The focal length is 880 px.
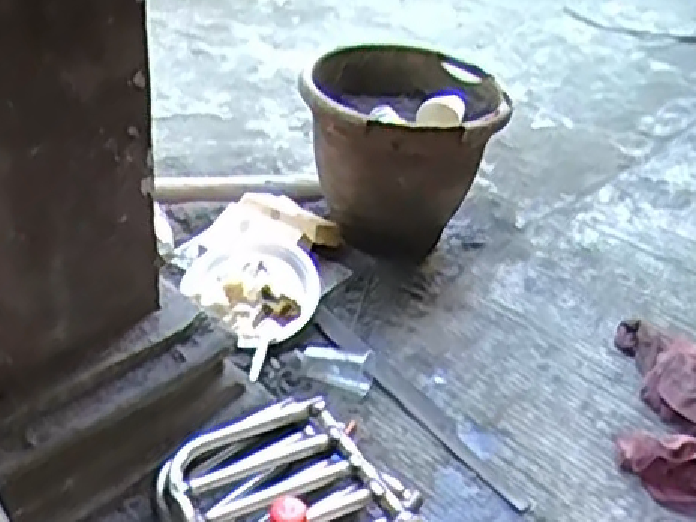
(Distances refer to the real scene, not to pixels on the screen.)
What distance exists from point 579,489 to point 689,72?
1607 mm

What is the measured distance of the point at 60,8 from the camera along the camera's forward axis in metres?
0.837

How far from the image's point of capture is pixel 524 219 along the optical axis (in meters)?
1.767

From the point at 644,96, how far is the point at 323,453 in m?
1.606

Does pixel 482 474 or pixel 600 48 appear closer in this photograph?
pixel 482 474

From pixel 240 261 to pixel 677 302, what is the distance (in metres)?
0.755

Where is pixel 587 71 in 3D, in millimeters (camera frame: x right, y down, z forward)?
(661, -524, 2437)

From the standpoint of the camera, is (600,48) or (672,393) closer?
(672,393)

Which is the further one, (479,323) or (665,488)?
(479,323)

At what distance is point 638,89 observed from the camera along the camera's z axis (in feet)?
7.855

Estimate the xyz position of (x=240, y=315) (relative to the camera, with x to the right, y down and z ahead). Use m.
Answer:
(-0.169, 0.086, 1.394)

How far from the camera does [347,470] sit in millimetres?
1101

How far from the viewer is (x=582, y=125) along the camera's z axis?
2053 mm

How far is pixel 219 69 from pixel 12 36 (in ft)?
4.878

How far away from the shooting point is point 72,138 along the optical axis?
0.914 metres

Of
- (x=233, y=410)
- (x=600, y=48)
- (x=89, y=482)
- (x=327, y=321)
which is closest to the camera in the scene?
(x=89, y=482)

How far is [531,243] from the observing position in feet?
5.524

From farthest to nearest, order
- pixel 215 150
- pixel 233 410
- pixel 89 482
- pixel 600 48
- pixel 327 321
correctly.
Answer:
1. pixel 600 48
2. pixel 215 150
3. pixel 327 321
4. pixel 233 410
5. pixel 89 482

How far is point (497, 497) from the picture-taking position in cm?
116.5

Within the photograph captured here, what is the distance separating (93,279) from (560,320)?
79.5 centimetres

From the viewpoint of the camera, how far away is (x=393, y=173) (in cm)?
146.0

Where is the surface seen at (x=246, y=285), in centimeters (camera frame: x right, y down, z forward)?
(-16.3, 4.0, 142.4)

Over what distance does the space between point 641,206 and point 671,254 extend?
0.175m
